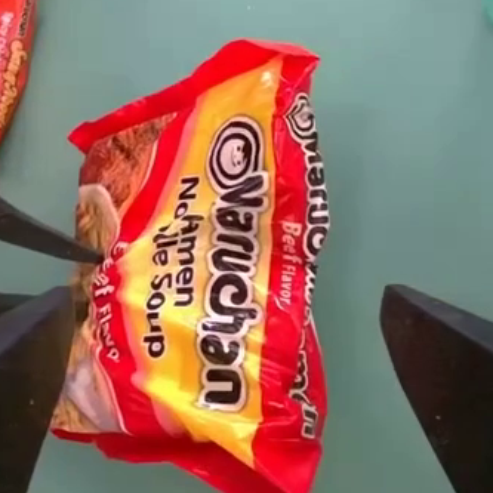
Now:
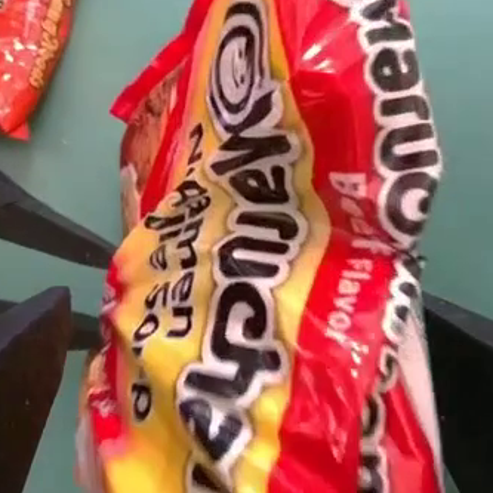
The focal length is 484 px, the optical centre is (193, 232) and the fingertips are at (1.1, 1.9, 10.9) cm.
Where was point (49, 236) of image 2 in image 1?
[38, 239]
